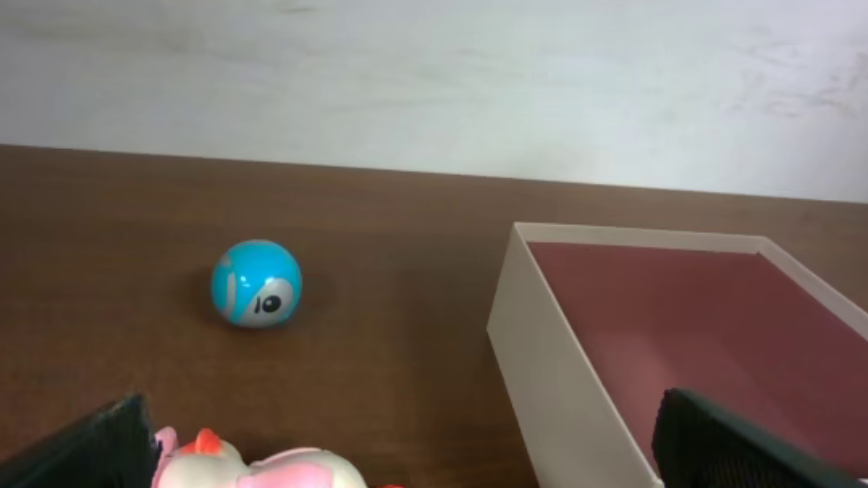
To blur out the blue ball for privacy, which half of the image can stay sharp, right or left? right
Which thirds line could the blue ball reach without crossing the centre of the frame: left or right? left
